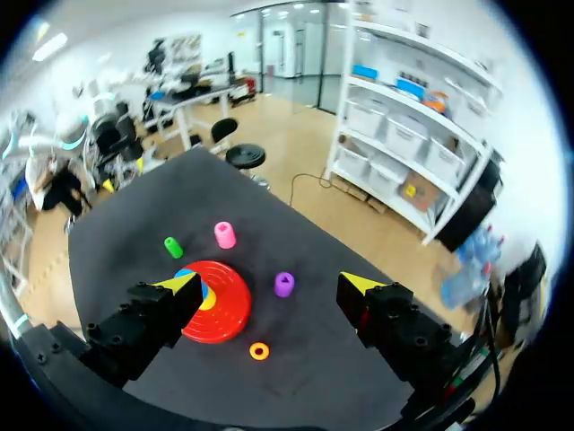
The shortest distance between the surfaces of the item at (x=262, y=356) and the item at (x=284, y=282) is 100 millimeters.
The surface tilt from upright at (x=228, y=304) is 89°.
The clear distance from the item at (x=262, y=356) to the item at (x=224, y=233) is 213 millimeters.
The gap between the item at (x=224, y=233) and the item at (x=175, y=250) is 84 millimeters.
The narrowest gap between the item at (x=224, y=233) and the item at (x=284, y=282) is 132 millimeters.
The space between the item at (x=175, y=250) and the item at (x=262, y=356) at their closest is 246 millimeters.
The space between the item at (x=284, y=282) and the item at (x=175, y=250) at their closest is 219 millimeters.
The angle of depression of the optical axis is 49°.
